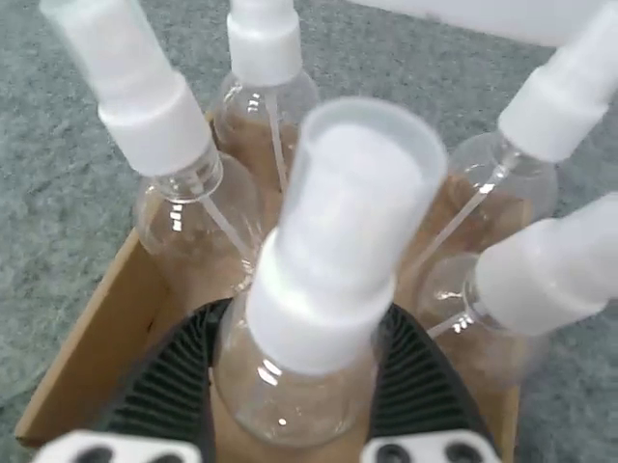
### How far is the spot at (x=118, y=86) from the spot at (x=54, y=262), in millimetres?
Close to 164 millimetres.

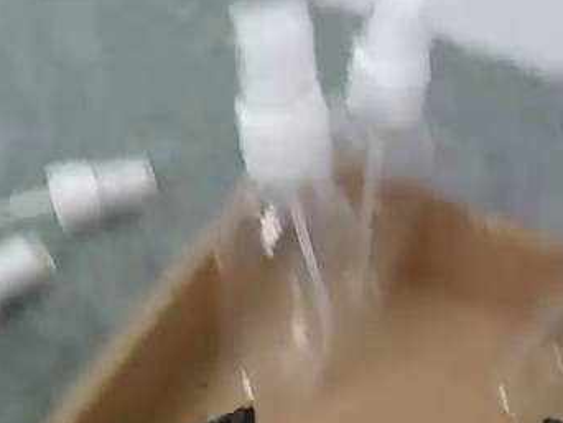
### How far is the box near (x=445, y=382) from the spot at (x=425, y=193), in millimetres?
Close to 74 millimetres.

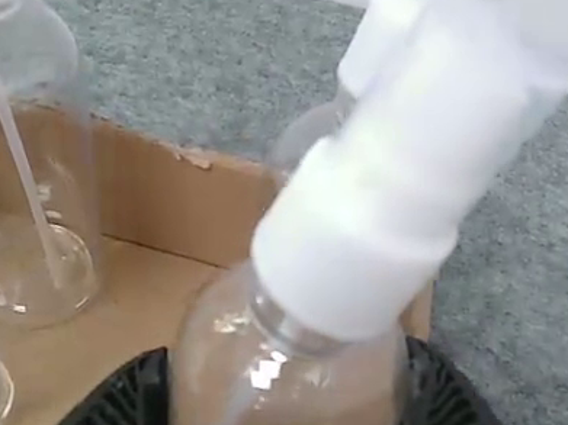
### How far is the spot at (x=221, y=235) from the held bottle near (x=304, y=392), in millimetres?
Close to 128 millimetres.

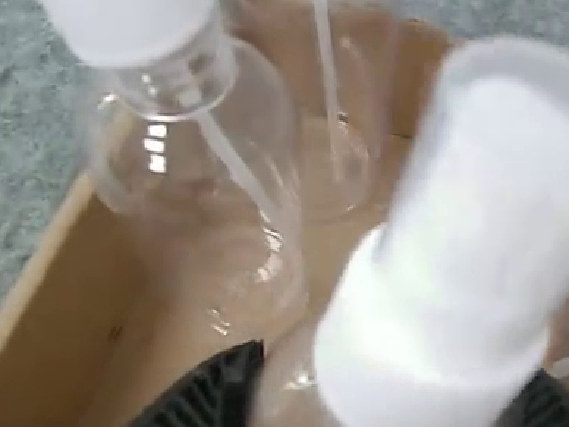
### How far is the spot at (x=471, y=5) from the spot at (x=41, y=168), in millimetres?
Close to 177 millimetres.

